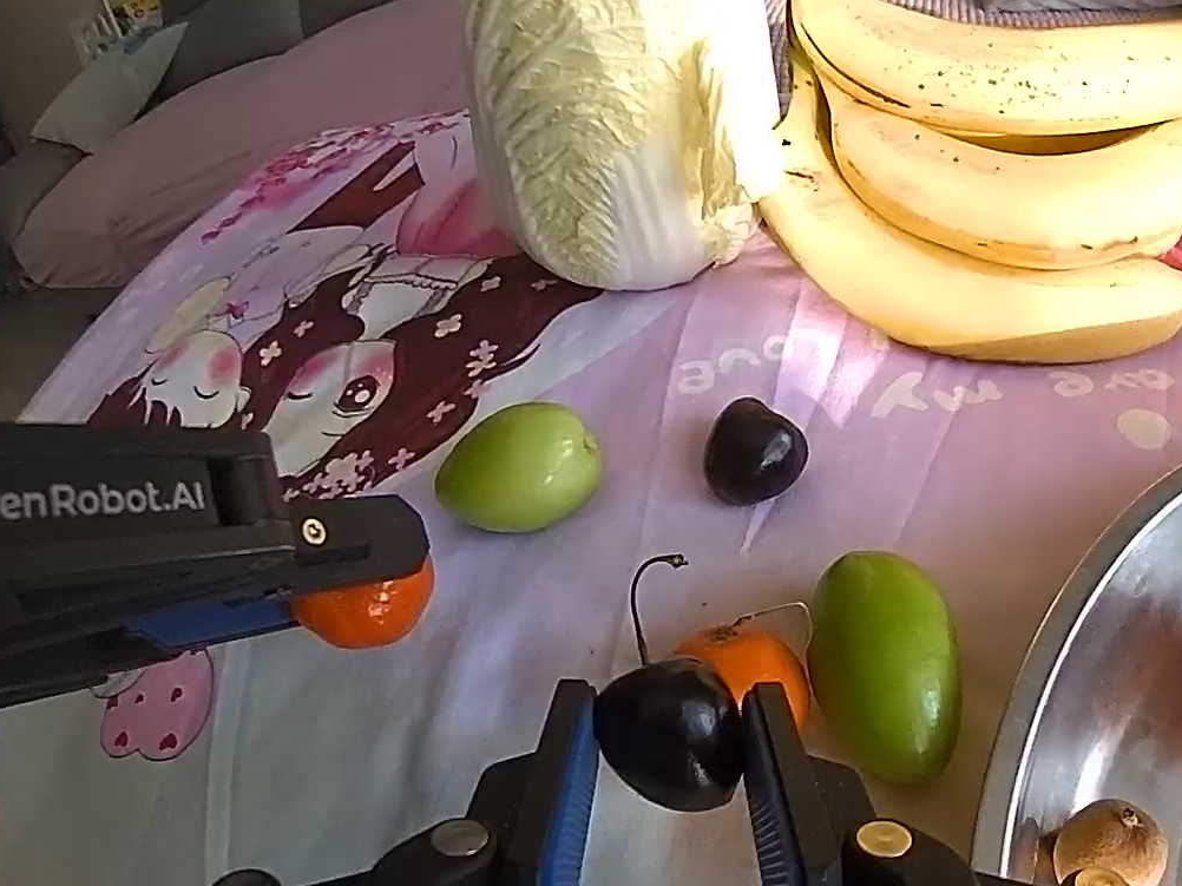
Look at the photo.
If the camera focused exactly on the small tan fruit at (1116, 835), would the rounder green fruit at (519, 468) be blurred because it lies behind the focus or in front of the focus?

behind the focus

In the camera image, which way does the gripper travel when it goes straight from the small tan fruit at (1116, 835) over to the rounder green fruit at (519, 468): right or left?

left

In the OpenGL convention, where the camera looks down the negative z axis, which object has a z value nearer to zero, the rounder green fruit at (519, 468) or the small tan fruit at (1116, 835)?

the small tan fruit

If the robot clears objects from right to left in the image, which does it pick first, the rounder green fruit at (519, 468) or the small tan fruit at (1116, 835)?

the small tan fruit

If the photo is rotated 90 degrees clockwise, which ends up farther left: the small tan fruit at (1116, 835) or the rounder green fruit at (519, 468)?

the small tan fruit

